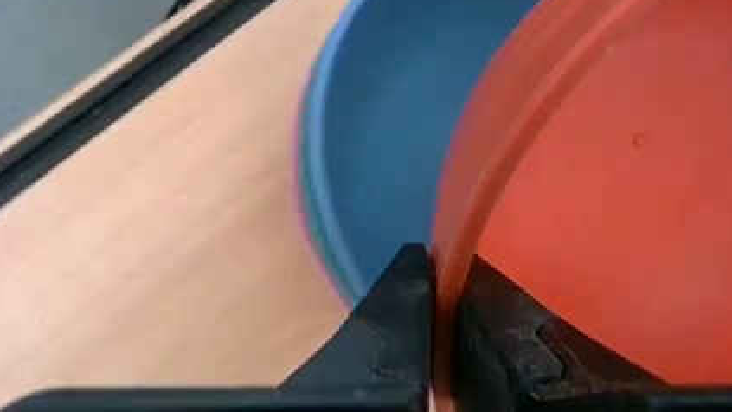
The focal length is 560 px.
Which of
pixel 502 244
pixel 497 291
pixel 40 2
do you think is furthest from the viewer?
pixel 40 2

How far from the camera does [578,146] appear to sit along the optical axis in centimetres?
12.1

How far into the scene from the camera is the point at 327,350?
6.5cm

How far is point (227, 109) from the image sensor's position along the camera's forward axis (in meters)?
0.26

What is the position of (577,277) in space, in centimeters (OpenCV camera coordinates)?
(5.1, 1.7, 13.5)

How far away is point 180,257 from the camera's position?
24.2cm

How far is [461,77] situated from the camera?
21.7cm

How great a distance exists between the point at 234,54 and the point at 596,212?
185mm

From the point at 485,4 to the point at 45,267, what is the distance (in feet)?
0.64

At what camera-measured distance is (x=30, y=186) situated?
226mm

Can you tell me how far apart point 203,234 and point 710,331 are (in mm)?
191

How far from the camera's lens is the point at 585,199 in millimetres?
128

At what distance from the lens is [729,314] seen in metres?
0.14

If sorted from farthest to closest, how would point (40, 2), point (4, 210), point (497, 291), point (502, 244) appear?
point (40, 2), point (4, 210), point (502, 244), point (497, 291)

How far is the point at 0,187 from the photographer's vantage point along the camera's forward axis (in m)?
0.23

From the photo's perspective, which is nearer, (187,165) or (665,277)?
(665,277)

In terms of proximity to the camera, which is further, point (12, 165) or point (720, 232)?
point (12, 165)

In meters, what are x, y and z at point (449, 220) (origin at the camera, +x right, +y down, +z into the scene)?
(0.013, 0.002, 0.087)

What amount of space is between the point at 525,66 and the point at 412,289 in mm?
37

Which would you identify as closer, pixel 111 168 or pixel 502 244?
pixel 502 244

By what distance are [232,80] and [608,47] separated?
0.693 feet

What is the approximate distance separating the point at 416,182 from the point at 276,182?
6.9 cm

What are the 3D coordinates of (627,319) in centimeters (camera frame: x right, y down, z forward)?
(6.7, 2.9, 14.2)
